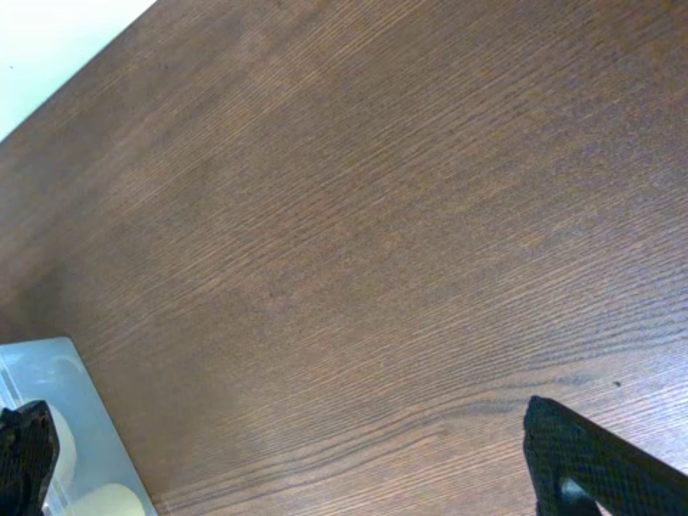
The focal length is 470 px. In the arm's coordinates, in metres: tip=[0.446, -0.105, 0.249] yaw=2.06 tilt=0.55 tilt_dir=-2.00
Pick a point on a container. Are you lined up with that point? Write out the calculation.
Container: at (7, 374)
Spot straight below the gripper: (405, 304)
Offset right in the picture ≈ -0.290 m
Offset up in the picture ≈ -0.060 m
Picture right, in the arm's axes = (cos(yaw), sin(yaw)) = (cos(2.06), sin(2.06)) = (-0.470, 0.883)
Picture up, in the arm's axes = (-sin(yaw), cos(yaw)) = (-0.883, -0.470)
Move = offset right · picture right + offset up · picture up = -0.290 · (-0.470, 0.883) + (-0.060) · (-0.883, -0.470) = (0.189, -0.228) m
New position = tip + move = (0.446, -0.105) + (0.189, -0.228) = (0.635, -0.333) m
Distance to move = √(0.189² + (-0.228)²) = 0.296 m
Lined up (within 0.02 m)? 0.296 ≥ 0.02, so no
